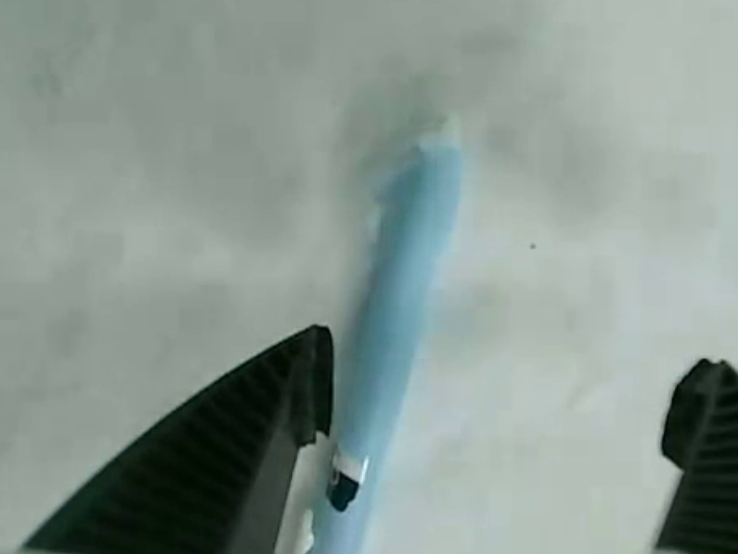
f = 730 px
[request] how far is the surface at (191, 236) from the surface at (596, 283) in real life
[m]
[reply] Estimated: 0.083 metres.
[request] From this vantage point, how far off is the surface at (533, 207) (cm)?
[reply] Approximately 14.6 centimetres.
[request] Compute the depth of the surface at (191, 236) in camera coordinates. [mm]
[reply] Maybe 144 millimetres.
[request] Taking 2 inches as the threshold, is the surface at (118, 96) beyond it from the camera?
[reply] yes
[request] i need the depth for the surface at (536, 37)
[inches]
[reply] About 5.3 inches.
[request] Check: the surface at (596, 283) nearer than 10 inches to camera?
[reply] yes
